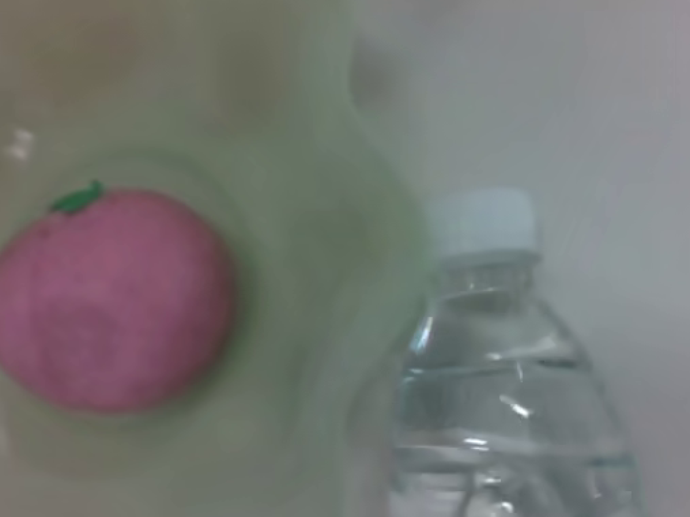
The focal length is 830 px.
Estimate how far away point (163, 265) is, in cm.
21.5
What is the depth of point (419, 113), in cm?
25.4
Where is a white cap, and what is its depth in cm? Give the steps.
Location: (489, 223)
Endpoints: (431, 225), (535, 222)
Apparent size = √((535 - 431)² + (225 - 222)²) = 104 px
Actual size ≈ 3.0 cm
Distance = focal length · actual size / apparent size = 830 · 3.0 / 104 = 23.9 cm
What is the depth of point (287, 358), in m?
0.25
